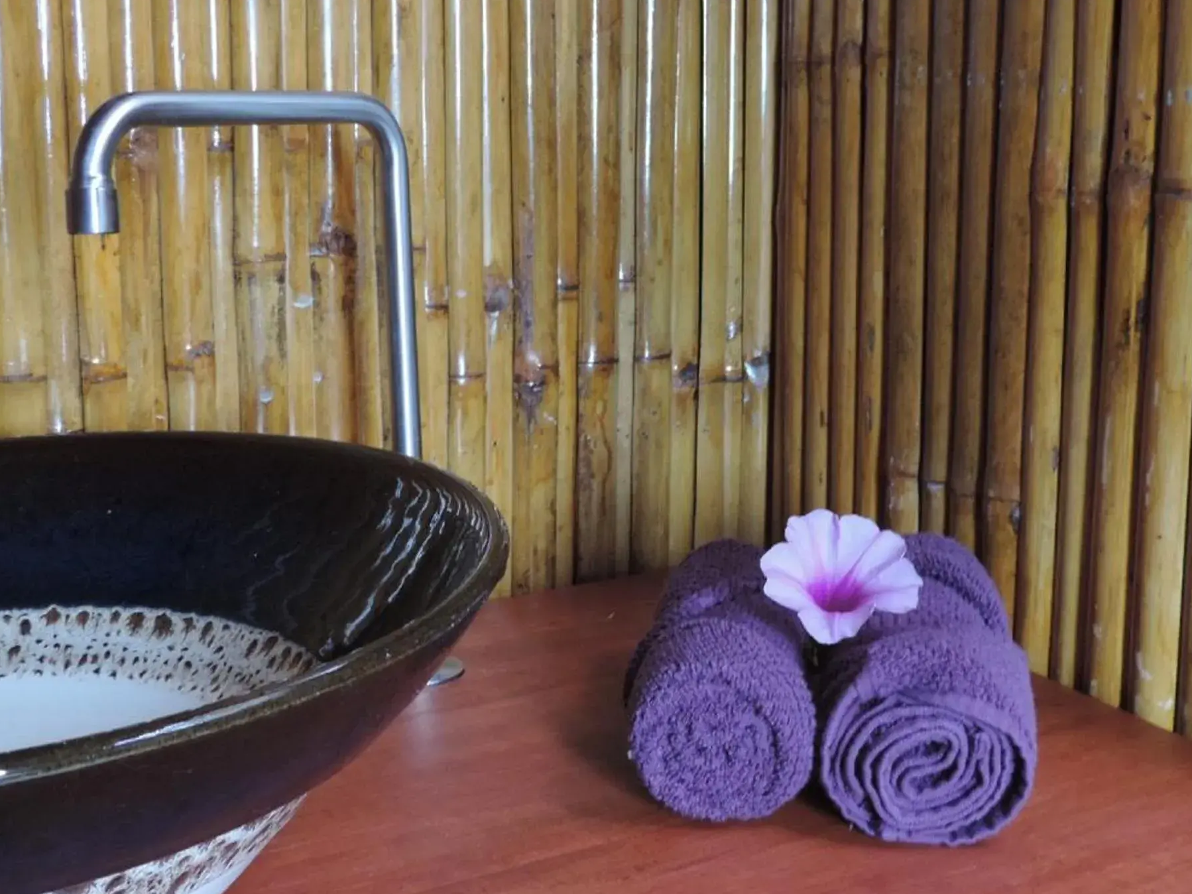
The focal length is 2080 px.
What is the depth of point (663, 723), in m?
0.98
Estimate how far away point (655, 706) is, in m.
0.98
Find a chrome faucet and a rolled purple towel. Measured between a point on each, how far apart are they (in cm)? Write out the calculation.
Chrome faucet: pixel (275, 109), depth ≈ 108.1 cm
Rolled purple towel: pixel (930, 713), depth ≈ 95.9 cm
Difference in the image plane ≈ 43.9 cm
Depth difference = 108.1 - 95.9 = 12.2 cm
Straight-line distance = sqrt(difference in the image plane^2 + depth difference^2) = sqrt(43.9^2 + 12.2^2) = 45.6 cm
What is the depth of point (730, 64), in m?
1.35
